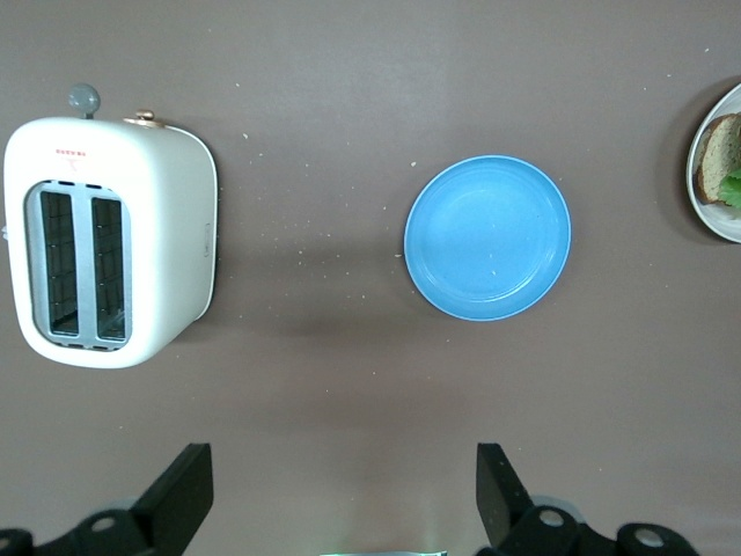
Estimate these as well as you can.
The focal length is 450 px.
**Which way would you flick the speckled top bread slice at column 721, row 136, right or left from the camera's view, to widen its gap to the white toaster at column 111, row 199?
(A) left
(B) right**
B

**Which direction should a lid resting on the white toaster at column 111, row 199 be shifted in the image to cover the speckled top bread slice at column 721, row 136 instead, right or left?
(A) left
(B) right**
B

